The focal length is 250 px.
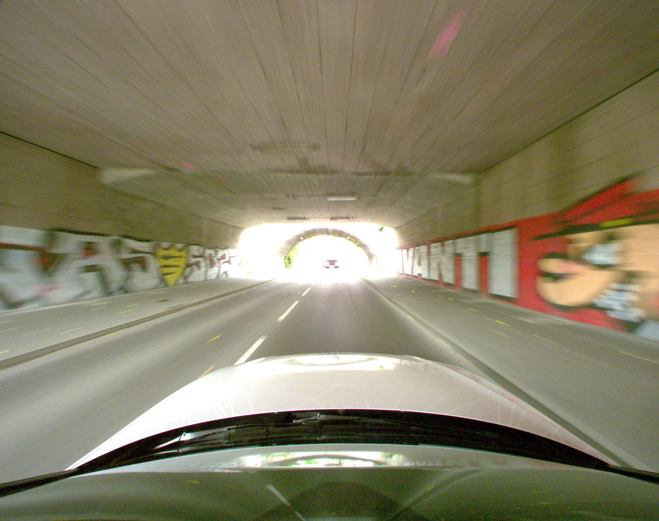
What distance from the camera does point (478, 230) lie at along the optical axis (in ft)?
31.3

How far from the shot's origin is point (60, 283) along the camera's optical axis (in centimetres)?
762

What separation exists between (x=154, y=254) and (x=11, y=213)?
517 cm

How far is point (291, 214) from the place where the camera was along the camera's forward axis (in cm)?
1803

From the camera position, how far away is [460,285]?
35.7 feet

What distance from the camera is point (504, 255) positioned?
8066 mm

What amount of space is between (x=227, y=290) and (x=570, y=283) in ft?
41.1

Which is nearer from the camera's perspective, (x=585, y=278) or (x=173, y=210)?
(x=585, y=278)

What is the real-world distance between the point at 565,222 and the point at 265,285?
13.9m

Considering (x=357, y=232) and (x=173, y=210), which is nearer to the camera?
(x=173, y=210)

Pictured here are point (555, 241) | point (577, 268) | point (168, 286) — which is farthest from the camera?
point (168, 286)

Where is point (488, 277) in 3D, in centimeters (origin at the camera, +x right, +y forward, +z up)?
(557, 889, -67)

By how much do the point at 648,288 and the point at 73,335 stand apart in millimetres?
10658

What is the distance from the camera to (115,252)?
9488mm

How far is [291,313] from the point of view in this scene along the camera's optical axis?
279 inches

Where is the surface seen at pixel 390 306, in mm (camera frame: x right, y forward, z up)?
(1828, 7998, -1531)

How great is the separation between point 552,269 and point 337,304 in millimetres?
6011

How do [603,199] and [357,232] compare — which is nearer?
[603,199]

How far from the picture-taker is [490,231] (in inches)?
345

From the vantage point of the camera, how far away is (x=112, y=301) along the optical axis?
8313mm

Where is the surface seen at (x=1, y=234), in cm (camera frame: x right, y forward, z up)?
(-844, 626, 62)

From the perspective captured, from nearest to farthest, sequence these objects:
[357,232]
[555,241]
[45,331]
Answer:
[45,331] < [555,241] < [357,232]

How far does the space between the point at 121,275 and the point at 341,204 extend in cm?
1099
